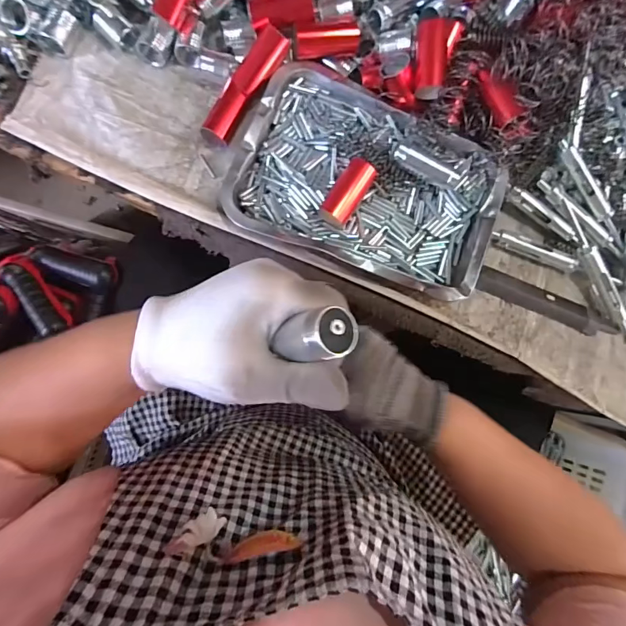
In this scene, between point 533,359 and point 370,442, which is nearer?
point 533,359

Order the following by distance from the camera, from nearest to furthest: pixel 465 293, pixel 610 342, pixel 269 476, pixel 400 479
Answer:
1. pixel 269 476
2. pixel 465 293
3. pixel 610 342
4. pixel 400 479

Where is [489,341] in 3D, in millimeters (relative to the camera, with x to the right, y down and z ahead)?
(178, 29, 413)

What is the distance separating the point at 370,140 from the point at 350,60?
88 mm

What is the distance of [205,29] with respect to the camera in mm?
421

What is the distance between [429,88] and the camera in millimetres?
394

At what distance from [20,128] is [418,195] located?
1.281 ft

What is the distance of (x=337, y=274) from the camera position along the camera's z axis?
0.408 m

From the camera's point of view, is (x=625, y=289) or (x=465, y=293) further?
(x=625, y=289)

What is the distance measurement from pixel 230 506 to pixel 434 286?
10.37 inches

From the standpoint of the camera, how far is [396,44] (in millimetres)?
408

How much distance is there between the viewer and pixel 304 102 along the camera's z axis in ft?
1.350

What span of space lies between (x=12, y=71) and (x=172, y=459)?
1.308ft

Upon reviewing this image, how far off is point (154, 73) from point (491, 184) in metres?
0.369

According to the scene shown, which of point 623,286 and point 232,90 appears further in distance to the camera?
point 623,286

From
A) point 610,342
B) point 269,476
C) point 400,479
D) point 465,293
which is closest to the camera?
point 269,476

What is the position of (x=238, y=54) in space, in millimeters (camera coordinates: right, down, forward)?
(-76, -263, 415)

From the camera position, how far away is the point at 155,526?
0.226 m

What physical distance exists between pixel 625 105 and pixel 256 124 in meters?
0.395

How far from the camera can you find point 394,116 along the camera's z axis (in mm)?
419

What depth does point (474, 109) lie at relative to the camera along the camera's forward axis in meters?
0.413

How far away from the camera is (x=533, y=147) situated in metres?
0.431

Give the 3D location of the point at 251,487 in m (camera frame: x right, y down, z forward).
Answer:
(-0.042, 0.119, 0.278)
